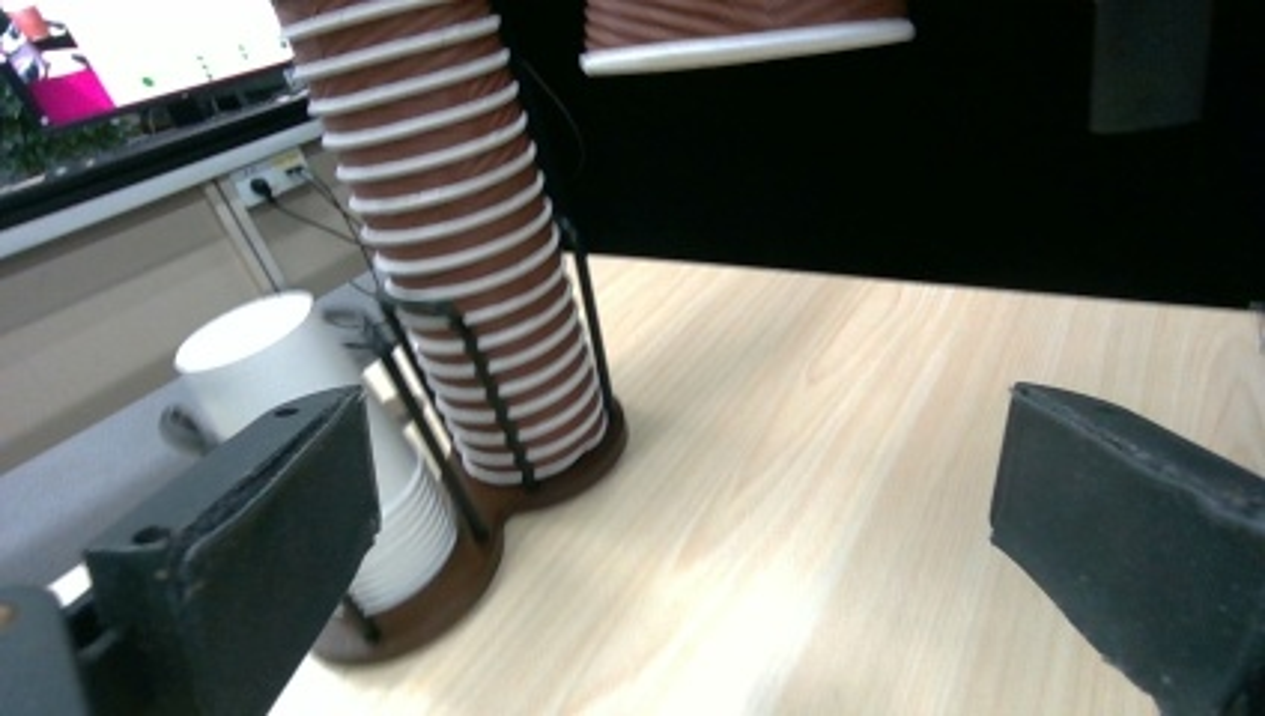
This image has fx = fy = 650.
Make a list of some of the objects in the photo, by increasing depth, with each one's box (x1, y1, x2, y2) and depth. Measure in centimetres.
- white paper cup stack: [173, 292, 456, 615], 23.8 cm
- white paper cup stack: [274, 0, 606, 483], 25.0 cm
- brown cup holder: [313, 268, 630, 665], 33.9 cm
- monitor: [0, 0, 292, 128], 139.2 cm
- white power outlet: [230, 149, 307, 209], 143.6 cm

